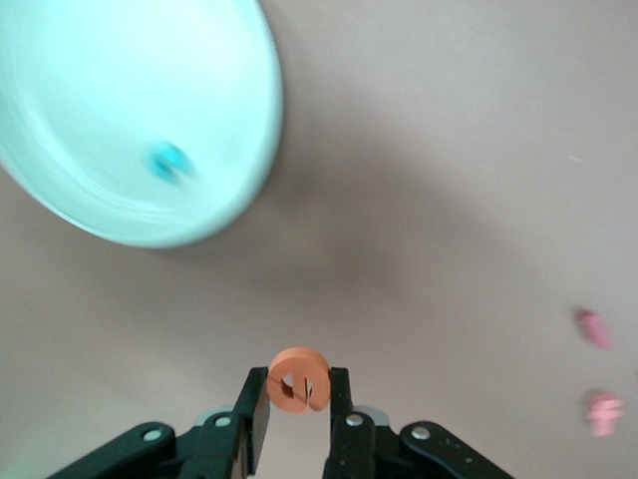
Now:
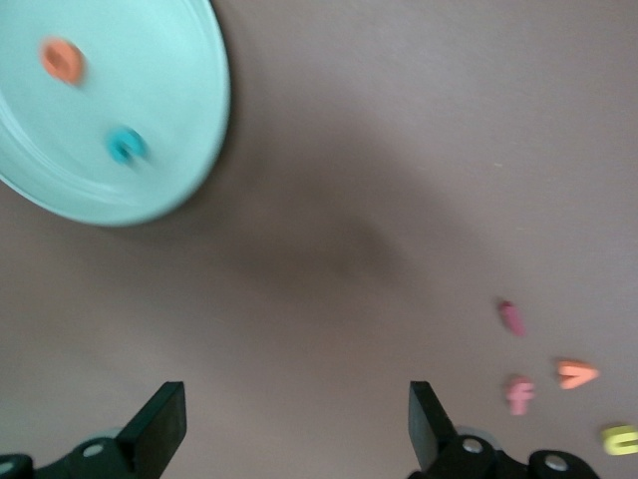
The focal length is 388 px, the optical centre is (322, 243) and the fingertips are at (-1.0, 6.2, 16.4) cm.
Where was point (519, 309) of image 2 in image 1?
[604, 318]
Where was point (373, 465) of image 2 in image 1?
out of view
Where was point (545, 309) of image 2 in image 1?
[635, 318]
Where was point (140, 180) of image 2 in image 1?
[183, 197]
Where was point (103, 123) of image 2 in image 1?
[141, 138]
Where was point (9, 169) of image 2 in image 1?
[49, 191]
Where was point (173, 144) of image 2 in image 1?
[218, 157]
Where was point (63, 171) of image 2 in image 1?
[102, 190]
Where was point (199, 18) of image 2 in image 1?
[245, 19]
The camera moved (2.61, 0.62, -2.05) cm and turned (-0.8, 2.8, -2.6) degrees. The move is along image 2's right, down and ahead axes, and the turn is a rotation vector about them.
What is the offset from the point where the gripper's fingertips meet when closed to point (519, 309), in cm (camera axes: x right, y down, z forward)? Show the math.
Same point in image 1: (604, 318)
Lens distortion: small
With the camera's turn undone = (604, 318) rotated by (0.8, -2.8, 2.6) degrees = (572, 322)
Disparity in x = 572 − 519 = 53 px
Pixels from centre = 572 − 322 = 250 px
Depth = (focal length × move right − pixels from centre × move ahead) ÷ disparity = (388 × 2.61 − 250 × (-2.05)) ÷ 53 = (1012.68 − (-512.5)) ÷ 53 = 1525.18 ÷ 53 = 28.8 cm
Right of the camera ≈ 14.9 cm
Down from the camera ≈ 4.9 cm
Offset = (right, down, depth) − fingertips = (14.9, 4.9, 28.8) − (-1.0, 6.2, 16.4) = (15.9, -1.3, 12.4) cm
Between the fingers? no
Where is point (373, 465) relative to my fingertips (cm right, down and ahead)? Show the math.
Same point in image 1: out of view, so can't triangulate
Depth by eye ≈ 36.4 cm
Right of the camera ≈ 4.9 cm
Down from the camera ≈ 21.0 cm
Offset = (right, down, depth) − fingertips = (4.9, 21.0, 36.4) − (-1.0, 6.2, 16.4) = (5.9, 14.8, 20.0) cm
Between the fingers? no
